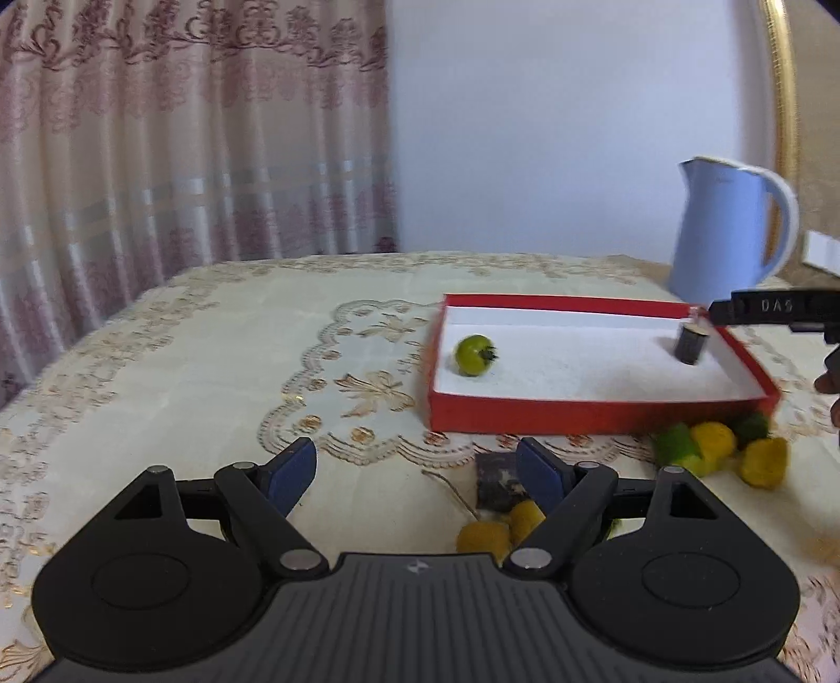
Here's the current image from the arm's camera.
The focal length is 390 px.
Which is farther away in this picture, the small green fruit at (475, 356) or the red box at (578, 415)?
the small green fruit
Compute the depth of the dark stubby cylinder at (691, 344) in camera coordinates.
0.330 metres
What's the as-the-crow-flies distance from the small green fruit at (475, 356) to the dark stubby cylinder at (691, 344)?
0.231 metres
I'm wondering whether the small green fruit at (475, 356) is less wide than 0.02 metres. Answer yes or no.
no
